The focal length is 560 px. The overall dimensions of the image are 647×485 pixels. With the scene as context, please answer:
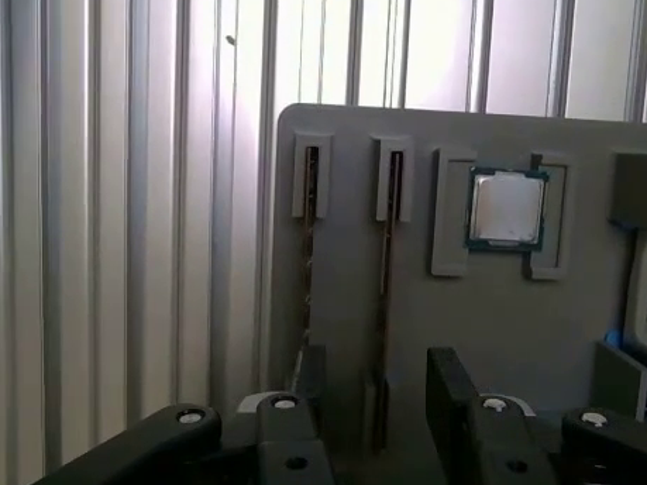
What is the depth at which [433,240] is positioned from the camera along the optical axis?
0.833ft

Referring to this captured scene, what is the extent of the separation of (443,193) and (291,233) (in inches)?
2.83

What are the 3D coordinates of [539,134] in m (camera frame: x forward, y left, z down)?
(0.254, -0.101, -0.050)

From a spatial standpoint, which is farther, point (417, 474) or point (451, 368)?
point (417, 474)

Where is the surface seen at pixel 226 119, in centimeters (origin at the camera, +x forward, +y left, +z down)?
(25.8, 4.5, -5.8)

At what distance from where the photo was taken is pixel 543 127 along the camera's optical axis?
0.833 ft

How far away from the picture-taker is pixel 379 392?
0.26 meters

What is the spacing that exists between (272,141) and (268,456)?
185mm

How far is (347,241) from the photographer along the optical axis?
0.26 metres

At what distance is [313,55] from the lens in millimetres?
254

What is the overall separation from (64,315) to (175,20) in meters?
0.15

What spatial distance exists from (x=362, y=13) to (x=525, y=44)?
3.07 inches

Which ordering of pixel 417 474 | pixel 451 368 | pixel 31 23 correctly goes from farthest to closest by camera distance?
pixel 417 474 → pixel 31 23 → pixel 451 368

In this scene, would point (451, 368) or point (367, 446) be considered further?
point (367, 446)

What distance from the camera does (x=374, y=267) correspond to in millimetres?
262

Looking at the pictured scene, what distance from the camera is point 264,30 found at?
25.1 cm

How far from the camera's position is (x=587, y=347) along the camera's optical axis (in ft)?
0.89
